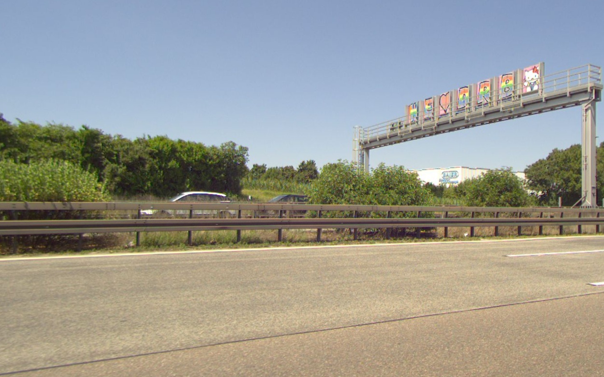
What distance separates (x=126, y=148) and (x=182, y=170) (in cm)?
469

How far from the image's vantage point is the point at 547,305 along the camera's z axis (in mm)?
6243

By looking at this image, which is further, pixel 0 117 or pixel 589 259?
pixel 0 117

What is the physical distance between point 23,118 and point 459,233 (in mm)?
30953

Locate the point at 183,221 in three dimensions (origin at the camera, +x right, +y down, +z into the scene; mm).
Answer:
(-3152, 868, 13087)

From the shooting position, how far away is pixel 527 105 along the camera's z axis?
86.5 ft

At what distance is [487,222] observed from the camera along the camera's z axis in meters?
17.9

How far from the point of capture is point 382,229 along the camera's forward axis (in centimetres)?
1681

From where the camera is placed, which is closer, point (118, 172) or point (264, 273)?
point (264, 273)

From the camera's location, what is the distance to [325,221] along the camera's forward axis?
1493 cm

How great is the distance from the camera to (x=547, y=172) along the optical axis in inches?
2876

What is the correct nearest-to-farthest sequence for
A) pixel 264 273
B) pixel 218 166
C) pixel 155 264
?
pixel 264 273 < pixel 155 264 < pixel 218 166

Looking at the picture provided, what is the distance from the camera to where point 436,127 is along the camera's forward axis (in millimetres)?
33681

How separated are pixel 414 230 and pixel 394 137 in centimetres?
2132

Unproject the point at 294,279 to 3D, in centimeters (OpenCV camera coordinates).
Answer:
(-11, 145, 792)

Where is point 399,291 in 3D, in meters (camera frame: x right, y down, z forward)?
(1.49, 1.51, 7.16)

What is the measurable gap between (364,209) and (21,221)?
1013cm

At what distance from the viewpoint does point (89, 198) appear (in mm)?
12770

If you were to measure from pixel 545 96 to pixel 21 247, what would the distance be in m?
24.8

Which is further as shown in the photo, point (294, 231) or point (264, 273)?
point (294, 231)

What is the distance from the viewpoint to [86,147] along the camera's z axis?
34314 millimetres

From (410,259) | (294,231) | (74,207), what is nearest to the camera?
(410,259)

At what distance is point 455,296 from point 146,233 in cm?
923
